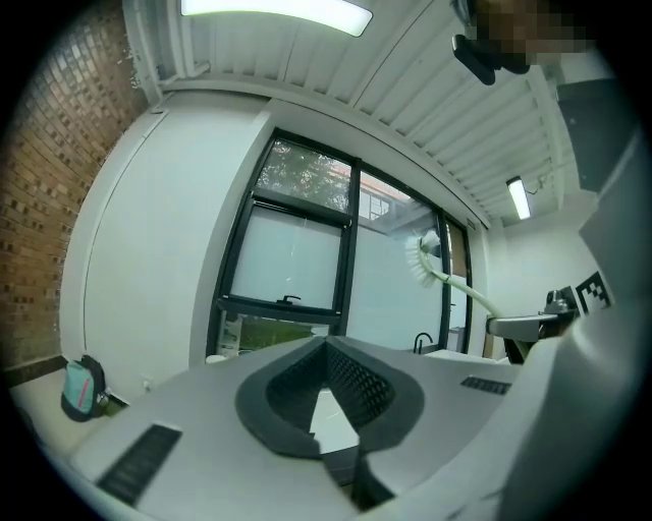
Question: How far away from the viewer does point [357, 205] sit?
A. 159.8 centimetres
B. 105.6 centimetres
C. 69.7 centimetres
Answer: A

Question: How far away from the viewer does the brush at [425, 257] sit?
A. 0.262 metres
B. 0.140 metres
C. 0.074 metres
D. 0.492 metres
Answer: A

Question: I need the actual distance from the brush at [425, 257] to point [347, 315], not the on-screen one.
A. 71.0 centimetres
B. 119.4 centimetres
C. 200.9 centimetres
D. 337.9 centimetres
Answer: B

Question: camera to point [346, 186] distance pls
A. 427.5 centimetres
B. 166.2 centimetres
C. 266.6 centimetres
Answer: B

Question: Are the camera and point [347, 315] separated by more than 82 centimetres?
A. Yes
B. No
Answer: A

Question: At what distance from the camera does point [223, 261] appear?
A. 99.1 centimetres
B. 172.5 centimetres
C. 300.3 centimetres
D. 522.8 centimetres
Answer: A

